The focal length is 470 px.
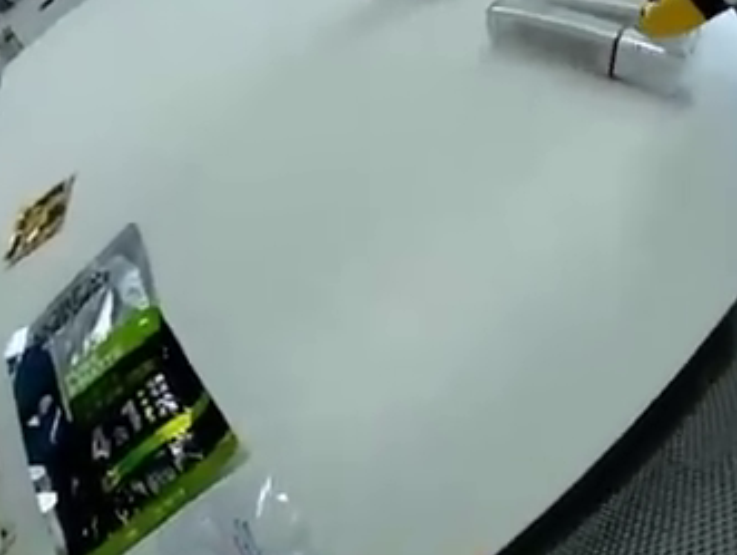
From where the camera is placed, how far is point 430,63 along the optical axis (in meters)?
0.272

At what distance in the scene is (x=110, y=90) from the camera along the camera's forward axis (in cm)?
38.1

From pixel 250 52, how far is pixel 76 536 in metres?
0.339

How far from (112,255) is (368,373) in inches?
6.82

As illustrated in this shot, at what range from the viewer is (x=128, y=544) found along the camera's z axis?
15.5 cm

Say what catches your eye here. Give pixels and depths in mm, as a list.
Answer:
- green packet (119, 409): 188 mm

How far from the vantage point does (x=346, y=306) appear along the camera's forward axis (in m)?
0.191

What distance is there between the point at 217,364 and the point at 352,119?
15.0 centimetres

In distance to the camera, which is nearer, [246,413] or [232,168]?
[246,413]

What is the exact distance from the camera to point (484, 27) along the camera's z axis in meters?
0.289

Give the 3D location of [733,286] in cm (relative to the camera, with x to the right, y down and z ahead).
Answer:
(15.6, -0.4, 15.9)

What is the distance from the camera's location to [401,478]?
0.150 meters

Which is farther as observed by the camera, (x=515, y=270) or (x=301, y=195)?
(x=301, y=195)

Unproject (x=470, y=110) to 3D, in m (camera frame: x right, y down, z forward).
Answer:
(0.053, -0.092, 0.240)

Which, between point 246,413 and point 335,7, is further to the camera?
point 335,7

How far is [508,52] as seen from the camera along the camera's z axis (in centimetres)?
26.7

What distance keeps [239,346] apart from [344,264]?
0.185 ft

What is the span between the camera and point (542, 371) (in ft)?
0.523
